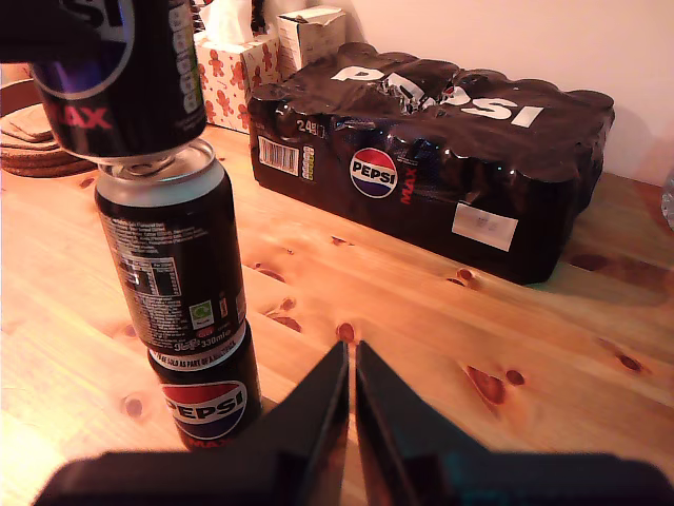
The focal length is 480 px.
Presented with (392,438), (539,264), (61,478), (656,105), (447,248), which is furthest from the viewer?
(656,105)

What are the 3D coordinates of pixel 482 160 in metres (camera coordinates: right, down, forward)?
(0.132, -0.090, 0.455)

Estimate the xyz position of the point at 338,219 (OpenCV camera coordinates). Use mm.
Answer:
(-7, -44, 580)

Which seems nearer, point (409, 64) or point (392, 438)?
point (392, 438)

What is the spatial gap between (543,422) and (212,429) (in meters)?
0.251

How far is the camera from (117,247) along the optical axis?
229 millimetres

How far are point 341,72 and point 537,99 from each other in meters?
0.246

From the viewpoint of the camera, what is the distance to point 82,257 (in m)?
0.522

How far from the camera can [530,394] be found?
0.394 meters

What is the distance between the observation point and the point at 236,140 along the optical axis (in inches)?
28.93

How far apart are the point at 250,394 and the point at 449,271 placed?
26.7cm

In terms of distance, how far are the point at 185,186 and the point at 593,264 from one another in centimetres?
45.9

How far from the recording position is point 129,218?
0.705 feet

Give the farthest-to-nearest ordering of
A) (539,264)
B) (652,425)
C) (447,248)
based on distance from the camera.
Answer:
1. (447,248)
2. (539,264)
3. (652,425)

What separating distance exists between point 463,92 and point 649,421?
0.401m

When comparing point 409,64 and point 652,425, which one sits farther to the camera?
point 409,64

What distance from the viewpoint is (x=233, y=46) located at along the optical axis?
0.687m

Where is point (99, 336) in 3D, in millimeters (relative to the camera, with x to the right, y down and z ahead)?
(-223, 74, 437)

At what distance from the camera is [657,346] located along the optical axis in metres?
0.434

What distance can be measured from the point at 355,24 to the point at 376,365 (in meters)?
0.743

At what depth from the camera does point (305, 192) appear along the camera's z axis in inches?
23.41

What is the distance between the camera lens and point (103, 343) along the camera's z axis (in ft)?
1.413

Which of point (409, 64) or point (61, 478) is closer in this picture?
point (61, 478)
